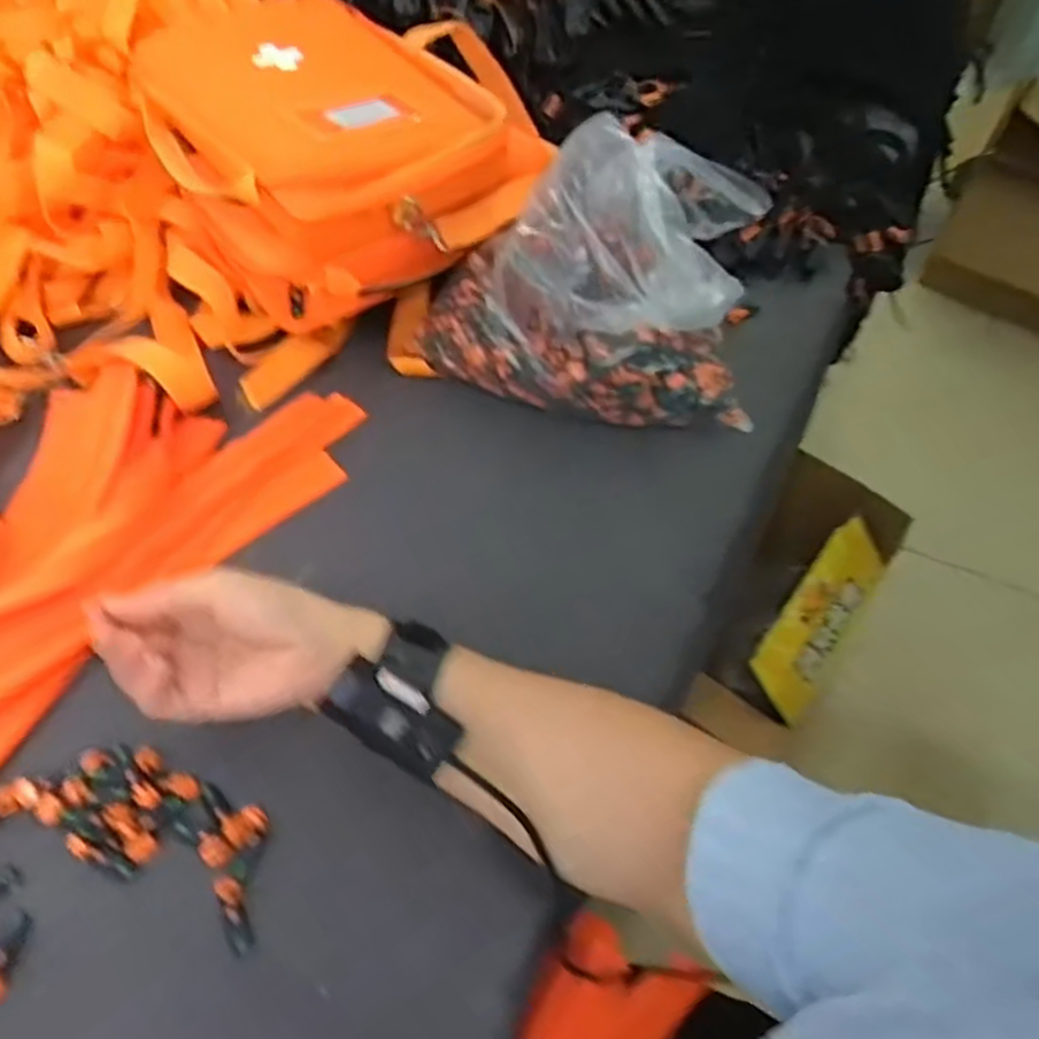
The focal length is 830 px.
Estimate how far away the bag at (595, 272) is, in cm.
58.3
